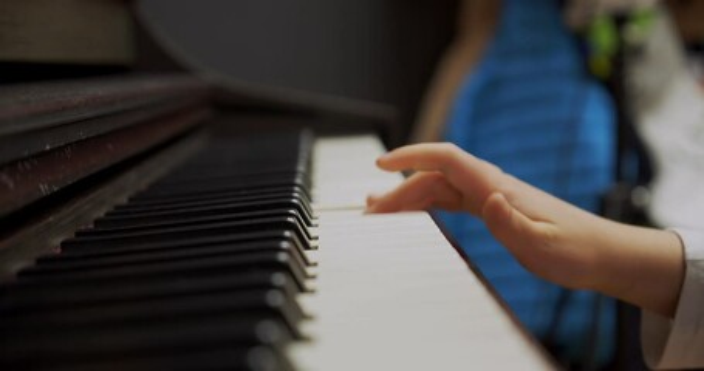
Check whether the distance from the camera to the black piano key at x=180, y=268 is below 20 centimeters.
no
